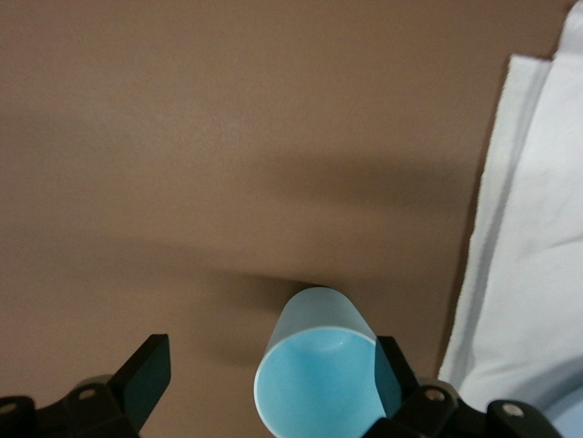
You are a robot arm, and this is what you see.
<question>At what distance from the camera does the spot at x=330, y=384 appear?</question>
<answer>It's about 24.0 cm away.</answer>
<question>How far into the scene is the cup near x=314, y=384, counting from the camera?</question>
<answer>Maybe 24.0 cm.</answer>
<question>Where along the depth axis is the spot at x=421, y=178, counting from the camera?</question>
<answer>Depth: 24.3 cm.</answer>
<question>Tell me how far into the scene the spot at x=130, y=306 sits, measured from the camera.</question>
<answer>26.2 cm, roughly.</answer>
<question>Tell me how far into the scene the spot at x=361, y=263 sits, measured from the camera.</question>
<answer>The camera is 25.4 cm from the spot at x=361, y=263.</answer>
